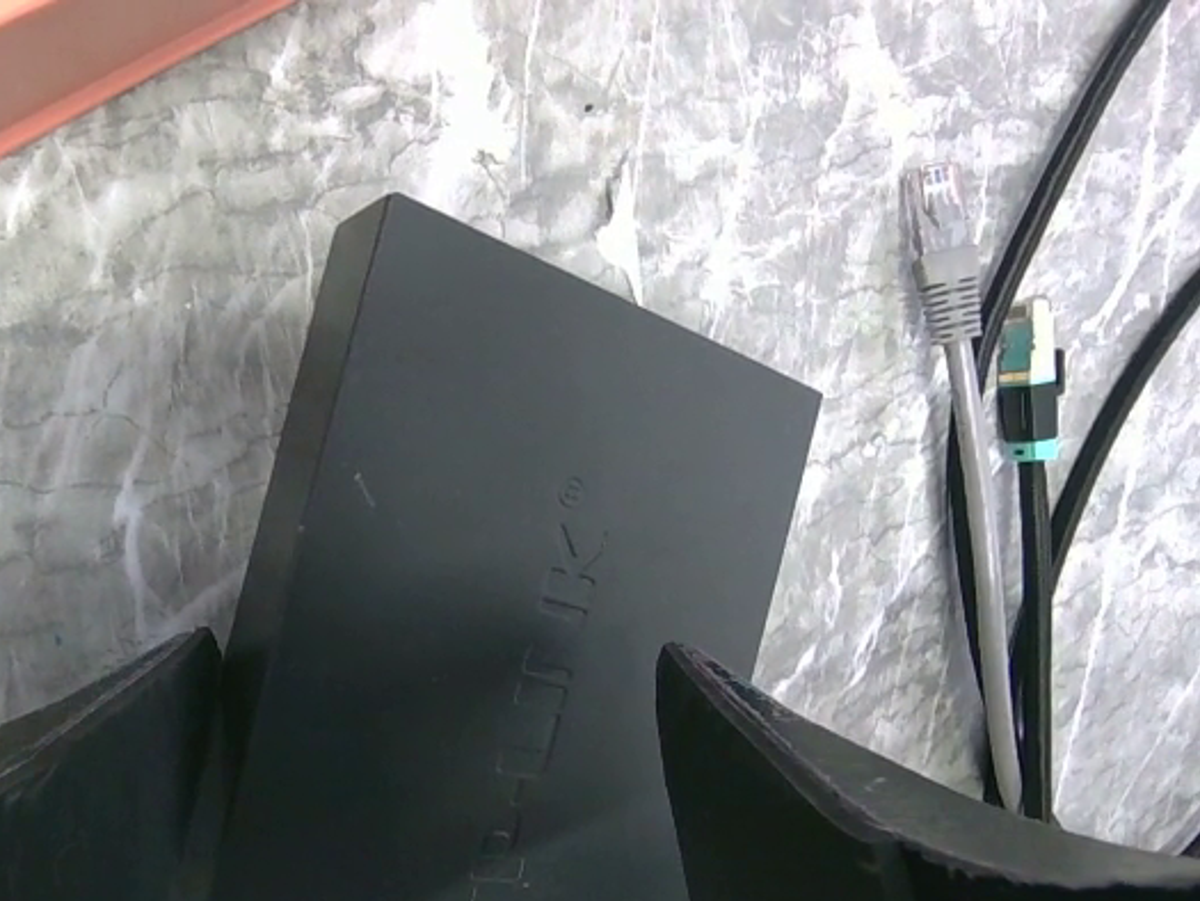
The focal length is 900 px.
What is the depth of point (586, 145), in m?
0.178
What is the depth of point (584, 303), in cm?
14.3
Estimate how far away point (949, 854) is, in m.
0.064
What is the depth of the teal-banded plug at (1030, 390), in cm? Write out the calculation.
True span ≈ 4.2 cm
Edges: (1030, 300), (1030, 460)
Apparent span = 460 − 300 = 160 px
Distance from the camera = focal length × true span / apparent span = 900 × 4.2 / 160 = 23.6 cm
